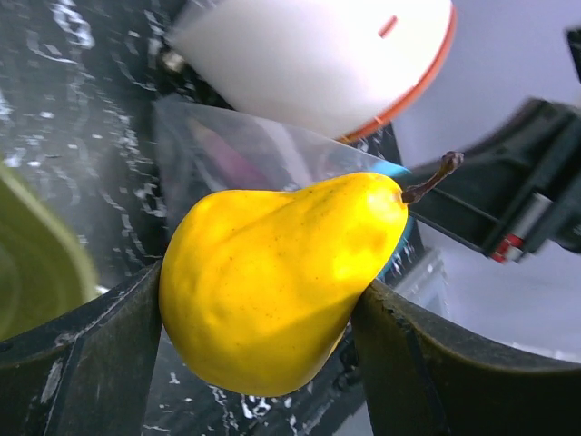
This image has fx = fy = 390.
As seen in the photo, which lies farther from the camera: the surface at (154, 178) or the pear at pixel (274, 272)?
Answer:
surface at (154, 178)
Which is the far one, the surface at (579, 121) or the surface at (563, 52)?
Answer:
surface at (563, 52)
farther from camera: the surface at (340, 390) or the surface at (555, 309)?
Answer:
surface at (555, 309)
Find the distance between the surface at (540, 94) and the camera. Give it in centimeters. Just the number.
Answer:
65.9
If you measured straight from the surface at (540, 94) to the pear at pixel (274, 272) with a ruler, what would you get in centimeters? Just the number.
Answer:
71.5
